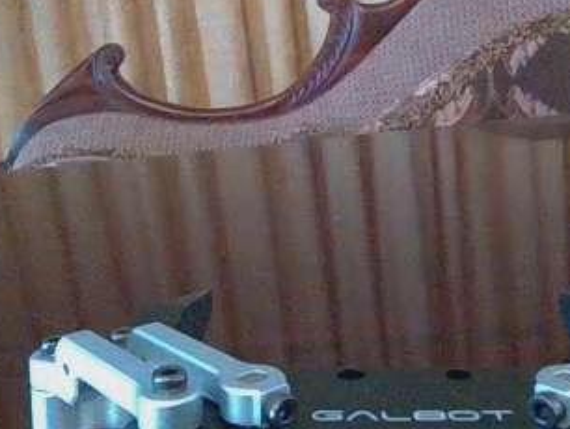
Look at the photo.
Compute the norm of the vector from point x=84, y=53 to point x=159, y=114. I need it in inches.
26.0
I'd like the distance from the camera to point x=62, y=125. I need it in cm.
180.8
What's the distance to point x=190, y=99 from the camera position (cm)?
232.8
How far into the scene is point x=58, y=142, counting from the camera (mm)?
1785
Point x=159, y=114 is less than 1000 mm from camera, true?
no
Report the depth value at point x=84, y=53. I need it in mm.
2324
